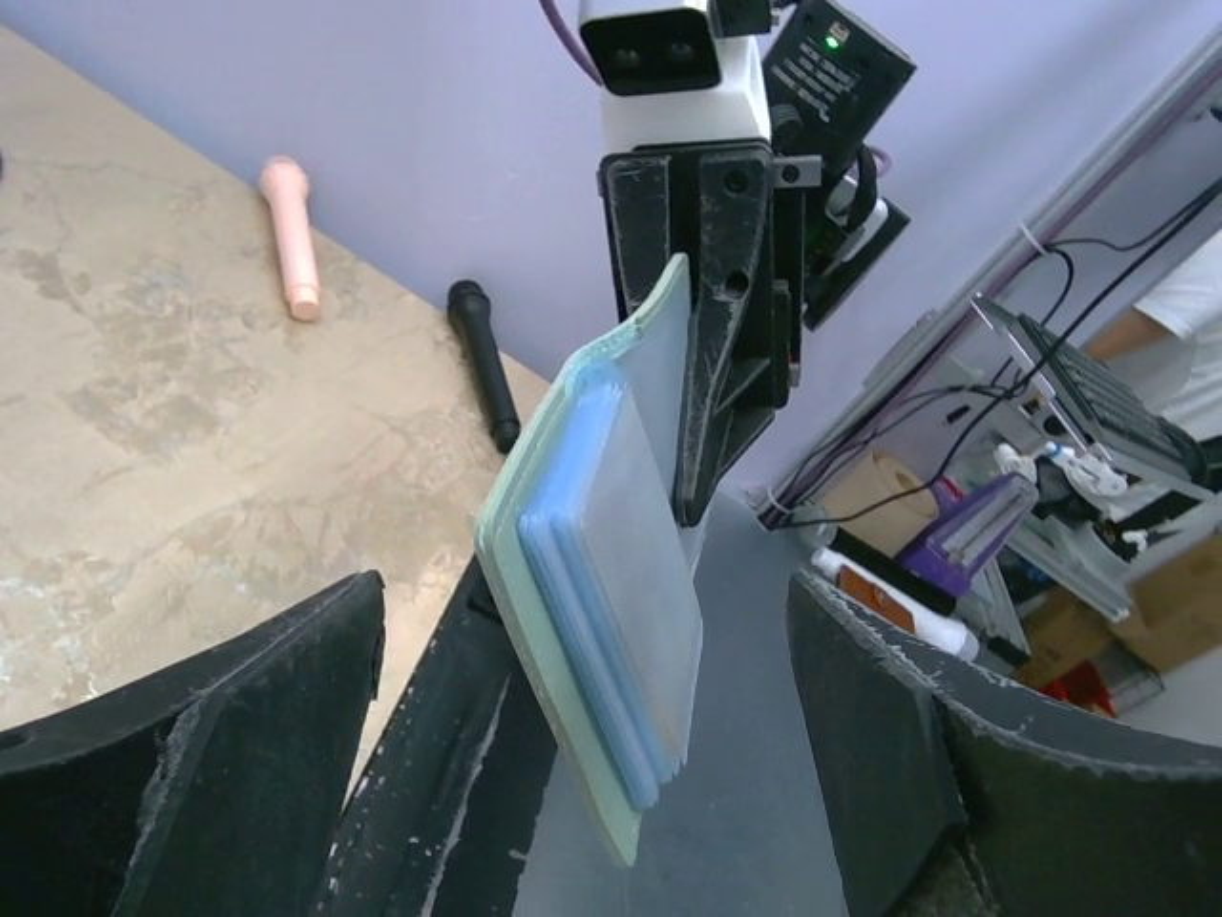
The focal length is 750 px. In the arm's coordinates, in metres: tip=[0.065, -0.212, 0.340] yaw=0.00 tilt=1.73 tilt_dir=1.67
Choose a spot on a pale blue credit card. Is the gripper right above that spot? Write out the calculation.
Pale blue credit card: pixel (615, 554)
Spot straight below the gripper: (582, 587)
Gap right in the picture ≈ 0.008 m
Gap up in the picture ≈ 0.014 m
Picture right, in the arm's axes = (cos(yaw), sin(yaw)) = (cos(0.00), sin(0.00)) = (1.000, 0.000)
Picture up, in the arm's axes = (-sin(yaw), cos(yaw)) = (0.000, 1.000)
Move = gap right × picture right + gap up × picture up = 0.008 × (1.000, 0.000) + 0.014 × (0.000, 1.000) = (0.008, 0.014) m
Target = tip + move = (0.065, -0.212) + (0.008, 0.014) = (0.073, -0.198) m
Distance to move = √(0.008² + 0.014²) = 0.016 m
Lined up (within 0.02 m)? 0.016 < 0.02, so yes
